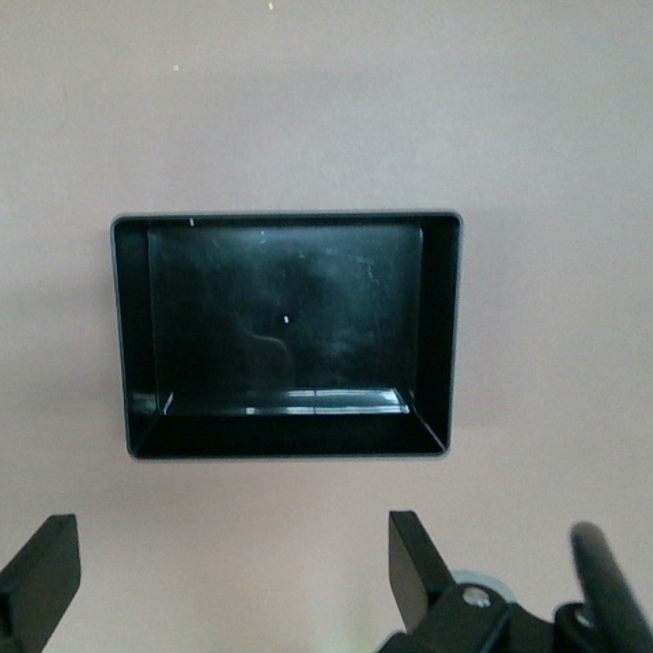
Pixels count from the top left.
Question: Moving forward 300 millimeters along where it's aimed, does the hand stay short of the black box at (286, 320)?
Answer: Yes

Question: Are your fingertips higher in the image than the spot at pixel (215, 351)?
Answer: No

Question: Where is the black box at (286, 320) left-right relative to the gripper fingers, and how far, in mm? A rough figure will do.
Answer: Right: 35 millimeters

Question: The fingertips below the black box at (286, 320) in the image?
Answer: Yes

